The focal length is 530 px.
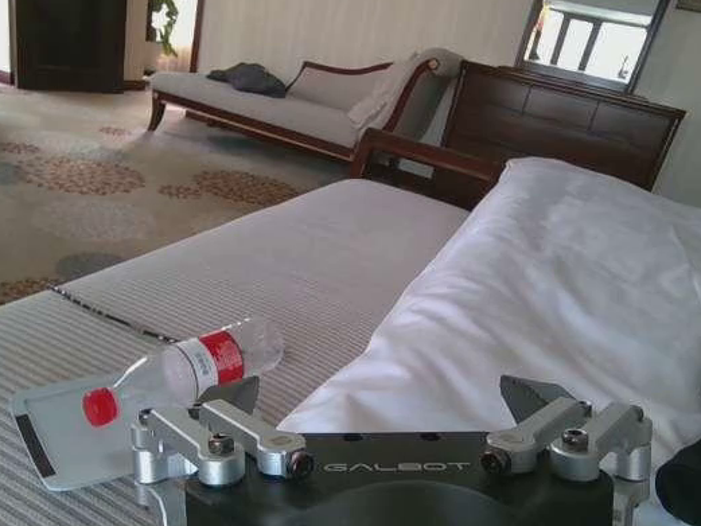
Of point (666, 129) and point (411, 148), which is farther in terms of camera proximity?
point (666, 129)

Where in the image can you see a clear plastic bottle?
[182,369]

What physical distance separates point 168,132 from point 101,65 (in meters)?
1.221

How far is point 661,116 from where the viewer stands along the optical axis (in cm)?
265.4

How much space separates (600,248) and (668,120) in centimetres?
230.1

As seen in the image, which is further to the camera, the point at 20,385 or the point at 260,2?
the point at 260,2

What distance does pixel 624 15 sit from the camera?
9.638 feet

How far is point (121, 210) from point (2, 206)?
411mm

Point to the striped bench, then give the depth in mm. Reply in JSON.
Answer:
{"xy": [189, 292], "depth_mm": 779}

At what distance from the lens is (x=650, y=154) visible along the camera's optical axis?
271.3 centimetres

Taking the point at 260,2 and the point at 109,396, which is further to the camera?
the point at 260,2

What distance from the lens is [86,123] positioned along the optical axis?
3268mm

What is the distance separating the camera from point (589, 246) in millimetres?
823

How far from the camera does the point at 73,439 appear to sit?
1.526 feet

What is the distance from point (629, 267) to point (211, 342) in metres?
0.583

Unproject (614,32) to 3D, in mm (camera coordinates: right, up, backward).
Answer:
(1491, 1302, -2980)

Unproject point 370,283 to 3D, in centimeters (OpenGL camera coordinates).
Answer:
(3.6, -3.6, -94.5)

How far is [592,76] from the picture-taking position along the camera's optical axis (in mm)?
3081

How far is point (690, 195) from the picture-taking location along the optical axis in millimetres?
3082
